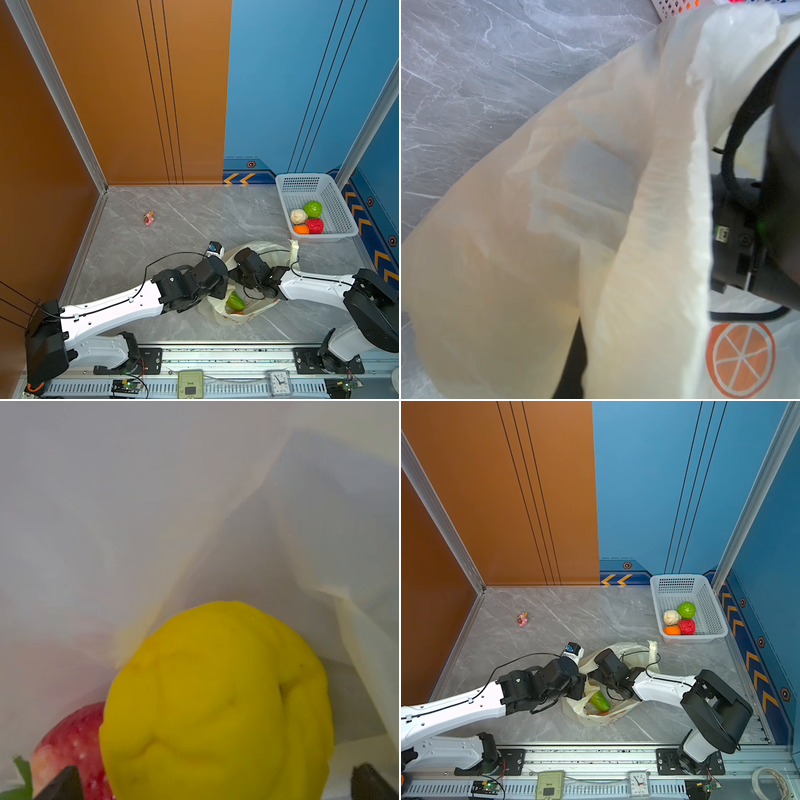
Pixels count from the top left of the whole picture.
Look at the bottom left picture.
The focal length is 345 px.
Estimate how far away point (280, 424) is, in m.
0.134
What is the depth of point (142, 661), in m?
0.107
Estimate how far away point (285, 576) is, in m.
0.131
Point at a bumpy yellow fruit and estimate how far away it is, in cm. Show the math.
Position in the image: (216, 714)
Edges: (115, 679), (325, 784)
Span in pixels = √((325 - 115)² + (784 - 679)²) = 235 px
Actual span ≈ 6.8 cm
Depth = focal length · actual span / span in pixels = 345 · 6.8 / 235 = 10.0 cm
